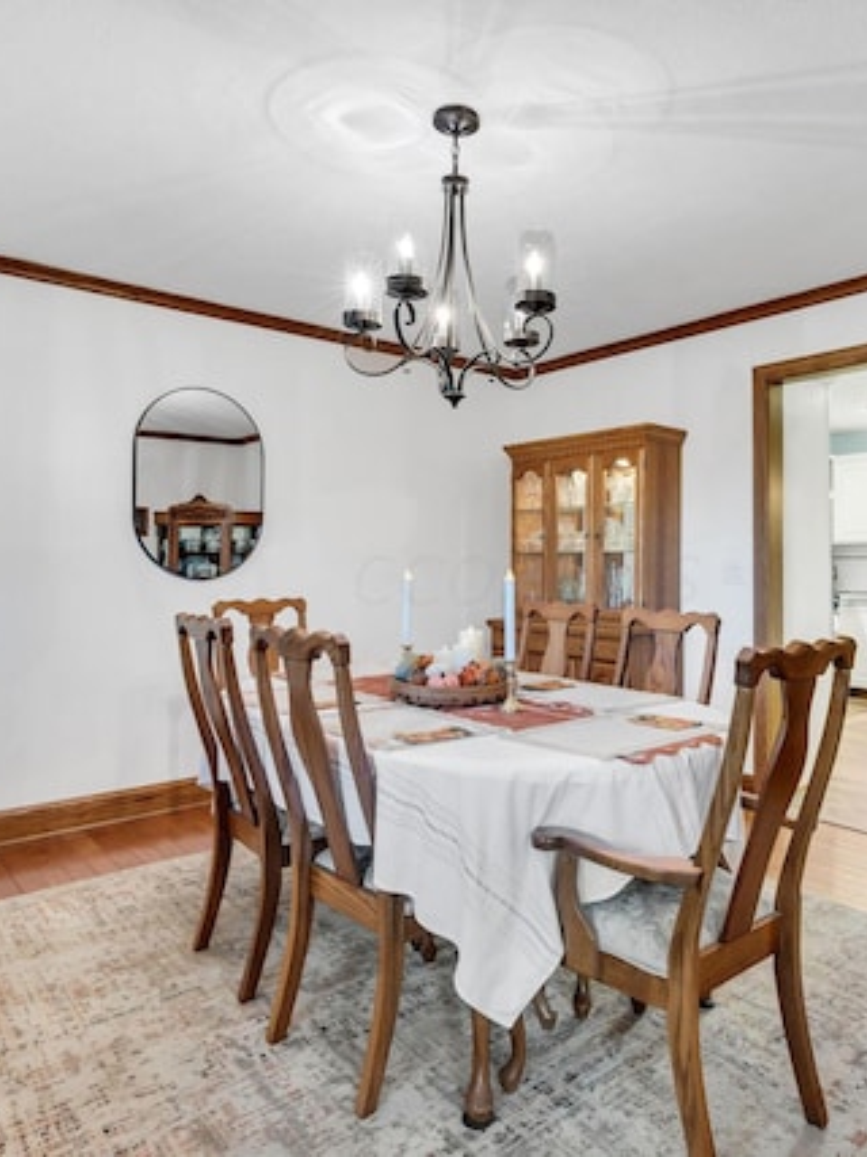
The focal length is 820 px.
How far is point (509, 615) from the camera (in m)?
2.245
